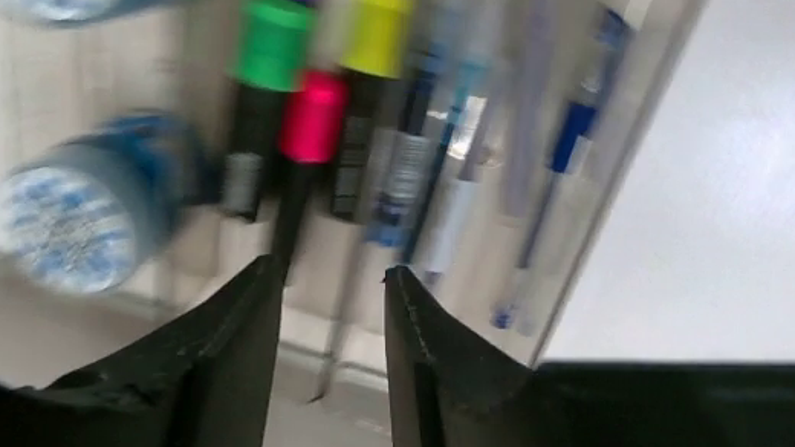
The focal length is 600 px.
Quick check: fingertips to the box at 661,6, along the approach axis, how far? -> 0.118 metres
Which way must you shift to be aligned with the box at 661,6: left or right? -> right
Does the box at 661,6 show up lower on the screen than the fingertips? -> no
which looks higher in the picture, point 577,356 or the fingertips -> the fingertips
